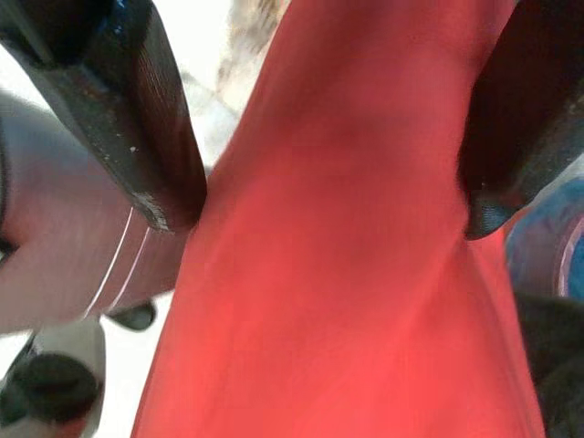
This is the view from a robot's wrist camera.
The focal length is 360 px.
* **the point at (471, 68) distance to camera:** 3.1 inches
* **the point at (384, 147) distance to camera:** 3.0 inches
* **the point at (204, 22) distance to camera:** 24.7 inches
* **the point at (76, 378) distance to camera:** 14.6 inches
